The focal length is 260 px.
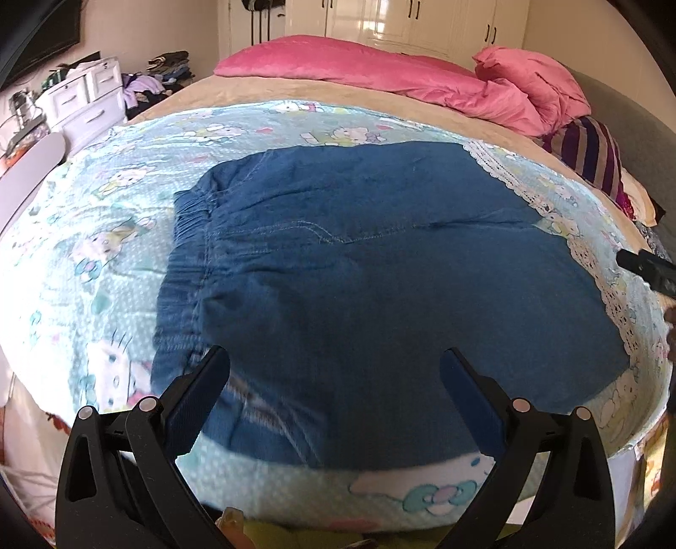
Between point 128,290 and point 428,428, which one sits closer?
point 428,428

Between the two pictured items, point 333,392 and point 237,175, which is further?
point 237,175

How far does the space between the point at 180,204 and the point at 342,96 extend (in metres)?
0.586

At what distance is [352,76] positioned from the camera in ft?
2.306

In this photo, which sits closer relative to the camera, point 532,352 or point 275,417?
point 275,417

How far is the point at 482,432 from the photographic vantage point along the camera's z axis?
2.46 inches

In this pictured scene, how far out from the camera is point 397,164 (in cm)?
30.8

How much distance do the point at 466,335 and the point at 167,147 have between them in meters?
0.501

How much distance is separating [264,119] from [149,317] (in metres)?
0.416

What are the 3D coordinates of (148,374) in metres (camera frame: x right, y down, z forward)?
(-0.126, 0.066, 0.133)

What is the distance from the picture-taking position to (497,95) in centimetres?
55.9

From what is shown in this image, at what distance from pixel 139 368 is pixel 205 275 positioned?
8.5 cm

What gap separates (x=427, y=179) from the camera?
0.293 meters

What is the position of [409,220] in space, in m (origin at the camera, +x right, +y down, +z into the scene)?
(0.071, -0.054, 0.234)

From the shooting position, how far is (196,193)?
0.221 metres

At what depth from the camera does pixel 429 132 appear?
435 millimetres

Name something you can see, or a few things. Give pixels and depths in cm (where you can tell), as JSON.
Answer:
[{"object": "light blue cartoon-cat sheet", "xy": [105, 236]}, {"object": "blanket", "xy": [380, 71], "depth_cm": 66.8}, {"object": "pants", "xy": [380, 270], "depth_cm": 19.3}]

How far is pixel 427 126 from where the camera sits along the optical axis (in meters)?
0.455
